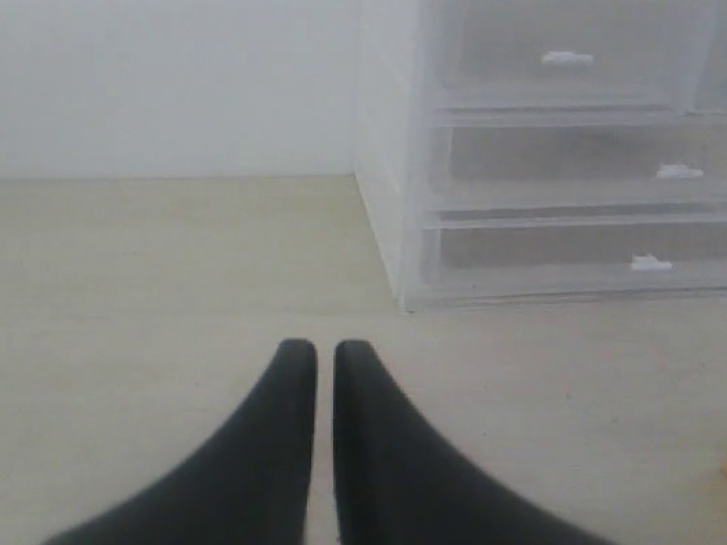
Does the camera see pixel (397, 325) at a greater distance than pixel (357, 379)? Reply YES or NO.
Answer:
YES
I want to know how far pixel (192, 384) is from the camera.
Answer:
16.2 inches
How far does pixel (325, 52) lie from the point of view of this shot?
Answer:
24.3 inches
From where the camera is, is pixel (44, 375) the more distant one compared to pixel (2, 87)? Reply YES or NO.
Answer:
NO
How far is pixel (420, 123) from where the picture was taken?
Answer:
16.7 inches
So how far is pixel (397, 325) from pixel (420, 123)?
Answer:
5.6 inches
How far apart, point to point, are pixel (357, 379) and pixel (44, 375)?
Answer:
14.6 inches
